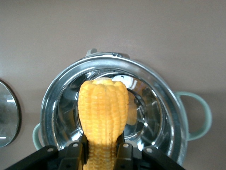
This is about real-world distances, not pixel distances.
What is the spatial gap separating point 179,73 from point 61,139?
0.28m

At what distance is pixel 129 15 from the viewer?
1.041ft

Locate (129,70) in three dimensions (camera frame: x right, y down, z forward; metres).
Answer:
(0.022, -0.022, 0.198)

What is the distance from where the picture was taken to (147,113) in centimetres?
27.4

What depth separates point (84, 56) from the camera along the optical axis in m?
0.35

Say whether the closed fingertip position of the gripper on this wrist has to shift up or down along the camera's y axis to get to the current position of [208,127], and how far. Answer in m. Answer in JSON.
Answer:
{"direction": "down", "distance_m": 0.032}

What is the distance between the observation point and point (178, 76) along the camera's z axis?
302mm

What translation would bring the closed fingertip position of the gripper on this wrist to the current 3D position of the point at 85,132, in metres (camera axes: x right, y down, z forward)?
(-0.016, -0.016, -0.037)

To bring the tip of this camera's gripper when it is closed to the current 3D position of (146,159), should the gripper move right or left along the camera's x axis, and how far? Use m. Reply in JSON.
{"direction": "right", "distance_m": 0.036}

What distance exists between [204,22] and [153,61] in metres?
0.13

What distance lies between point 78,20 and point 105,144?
0.33 m

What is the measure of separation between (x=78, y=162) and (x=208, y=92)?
303 millimetres

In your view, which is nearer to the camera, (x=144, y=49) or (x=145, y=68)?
(x=145, y=68)

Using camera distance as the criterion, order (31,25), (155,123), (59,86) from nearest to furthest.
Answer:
(59,86)
(155,123)
(31,25)

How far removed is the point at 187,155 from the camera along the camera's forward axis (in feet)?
1.02

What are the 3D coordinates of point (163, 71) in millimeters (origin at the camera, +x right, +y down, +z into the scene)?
(112, -32, 309)

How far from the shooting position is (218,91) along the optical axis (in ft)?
0.94

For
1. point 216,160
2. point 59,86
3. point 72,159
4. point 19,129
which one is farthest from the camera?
point 19,129

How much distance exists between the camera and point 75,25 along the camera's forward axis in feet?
1.16

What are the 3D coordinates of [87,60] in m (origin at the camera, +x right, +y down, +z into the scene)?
(-0.040, -0.038, 0.208)

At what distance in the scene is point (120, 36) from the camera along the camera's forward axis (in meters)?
0.33

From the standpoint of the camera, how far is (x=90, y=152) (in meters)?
0.13

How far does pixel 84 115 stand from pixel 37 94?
0.34 m

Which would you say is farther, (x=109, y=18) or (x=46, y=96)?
(x=109, y=18)

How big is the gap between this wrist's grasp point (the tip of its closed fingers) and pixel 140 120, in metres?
0.14

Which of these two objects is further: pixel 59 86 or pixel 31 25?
pixel 31 25
